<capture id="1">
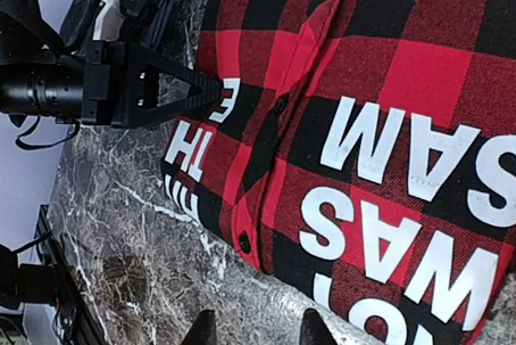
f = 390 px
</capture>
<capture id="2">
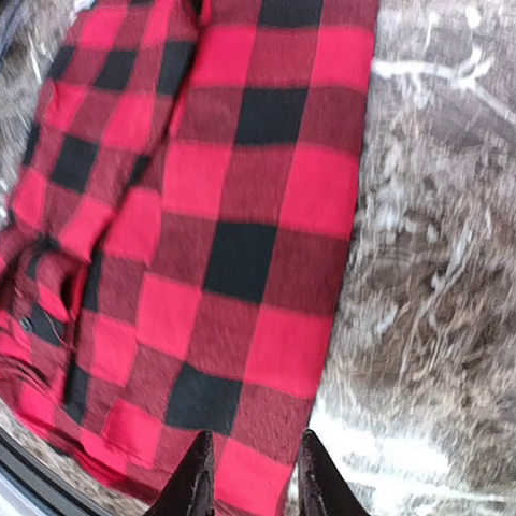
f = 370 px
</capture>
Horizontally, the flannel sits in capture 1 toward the right.
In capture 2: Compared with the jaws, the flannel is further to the left in the image.
